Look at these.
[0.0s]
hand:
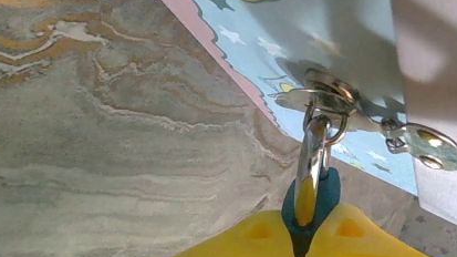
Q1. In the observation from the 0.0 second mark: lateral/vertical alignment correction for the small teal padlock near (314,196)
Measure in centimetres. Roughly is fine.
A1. Right by 0 cm and up by 1 cm

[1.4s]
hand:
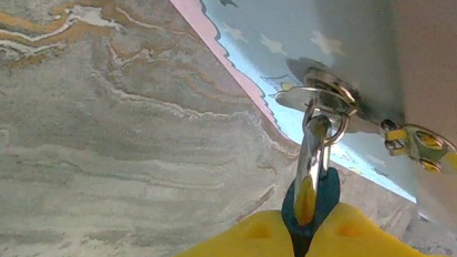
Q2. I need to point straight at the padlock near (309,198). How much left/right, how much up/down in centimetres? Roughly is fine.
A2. Right by 0 cm and up by 1 cm

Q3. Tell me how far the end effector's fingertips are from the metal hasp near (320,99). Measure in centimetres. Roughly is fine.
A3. About 3 cm

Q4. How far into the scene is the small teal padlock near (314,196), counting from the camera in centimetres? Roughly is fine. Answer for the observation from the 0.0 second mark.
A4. About 9 cm

